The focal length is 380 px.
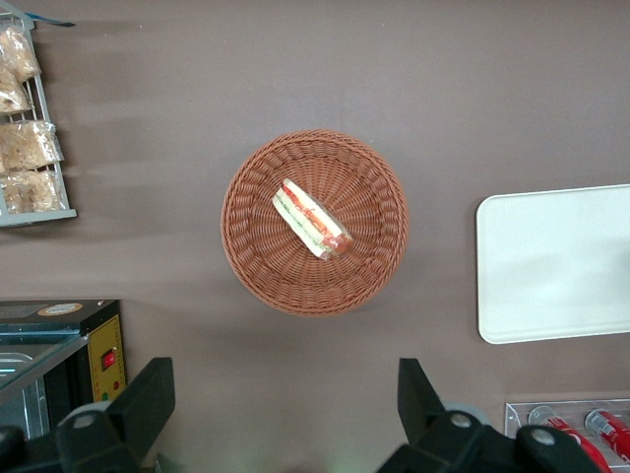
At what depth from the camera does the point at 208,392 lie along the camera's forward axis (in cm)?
67.2

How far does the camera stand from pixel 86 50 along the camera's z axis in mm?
583

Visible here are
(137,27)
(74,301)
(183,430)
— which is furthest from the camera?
(183,430)

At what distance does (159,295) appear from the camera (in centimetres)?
64.7

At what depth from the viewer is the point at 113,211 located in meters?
0.624

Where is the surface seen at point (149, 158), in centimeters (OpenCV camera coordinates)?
(-27.0, -13.4, 61.0)

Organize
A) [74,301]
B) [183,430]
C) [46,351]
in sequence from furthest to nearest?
[183,430]
[74,301]
[46,351]

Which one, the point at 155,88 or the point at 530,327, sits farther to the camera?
the point at 530,327

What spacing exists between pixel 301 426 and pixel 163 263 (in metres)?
0.374

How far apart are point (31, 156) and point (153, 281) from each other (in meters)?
0.254

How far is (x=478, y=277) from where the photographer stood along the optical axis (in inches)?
25.53

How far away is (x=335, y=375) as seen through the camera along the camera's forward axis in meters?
0.668

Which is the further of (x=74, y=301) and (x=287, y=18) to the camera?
(x=74, y=301)

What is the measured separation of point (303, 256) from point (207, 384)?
0.288m

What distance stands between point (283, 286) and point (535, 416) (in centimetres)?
51.5

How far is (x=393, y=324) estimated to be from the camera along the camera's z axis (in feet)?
2.162

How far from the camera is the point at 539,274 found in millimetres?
646

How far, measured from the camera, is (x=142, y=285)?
2.111ft

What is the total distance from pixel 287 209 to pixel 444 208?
0.861ft

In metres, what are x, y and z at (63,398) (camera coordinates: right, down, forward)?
(-0.360, 0.222, 0.537)

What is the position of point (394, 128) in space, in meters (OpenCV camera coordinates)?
(0.123, -0.181, 0.612)

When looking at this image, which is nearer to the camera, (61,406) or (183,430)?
(61,406)

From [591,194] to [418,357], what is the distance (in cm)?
39.5
